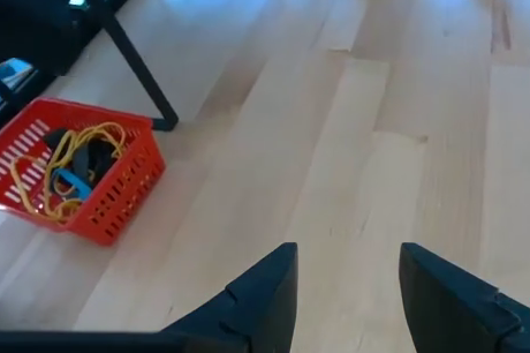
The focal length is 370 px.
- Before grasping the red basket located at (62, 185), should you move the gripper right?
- no
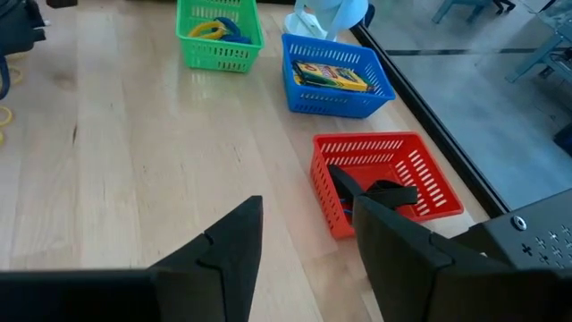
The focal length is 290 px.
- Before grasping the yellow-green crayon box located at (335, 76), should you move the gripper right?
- yes
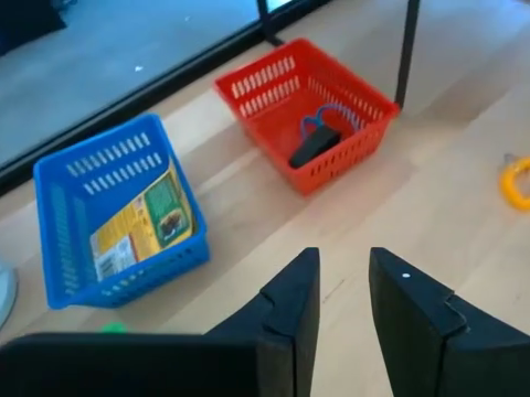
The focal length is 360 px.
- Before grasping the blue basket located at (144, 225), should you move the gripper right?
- no
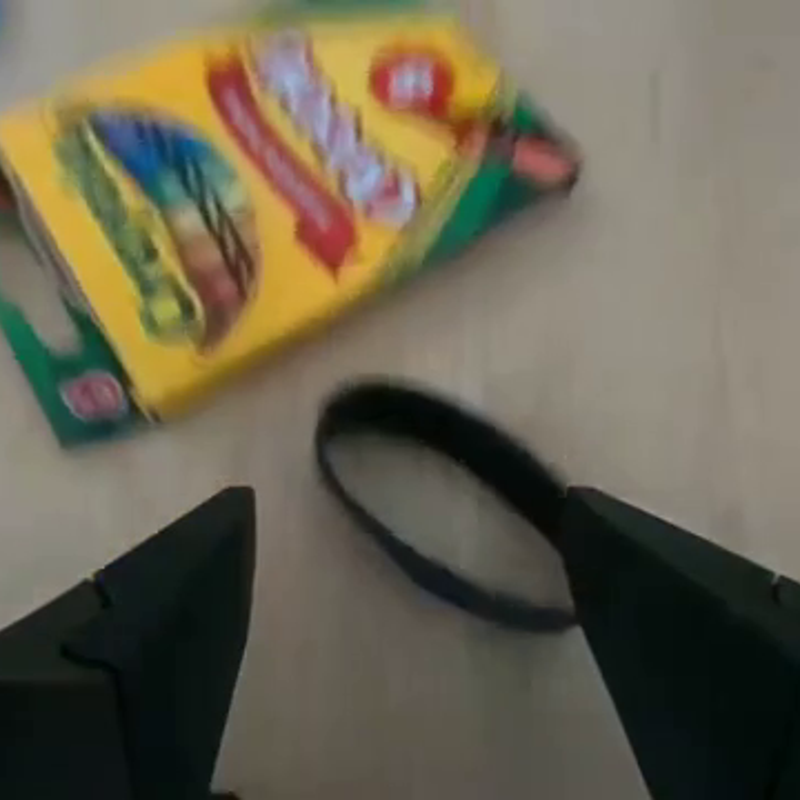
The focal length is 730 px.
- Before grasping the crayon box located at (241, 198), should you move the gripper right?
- no
